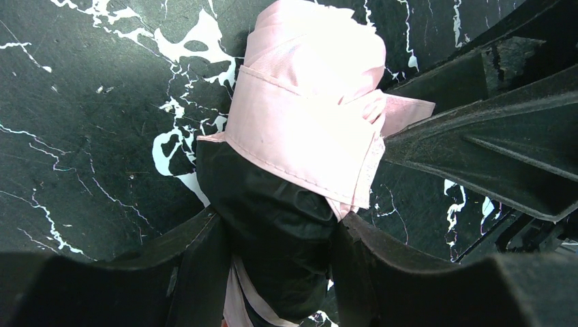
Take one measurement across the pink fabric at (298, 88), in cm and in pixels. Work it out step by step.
Real size ≈ 6.1 cm
Edge pixels: (245, 58), (383, 136)
Size in the image = √((383 − 245)² + (136 − 58)²) = 159 px
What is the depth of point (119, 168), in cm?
12.9
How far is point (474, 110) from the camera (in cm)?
11.9
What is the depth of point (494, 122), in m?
0.118
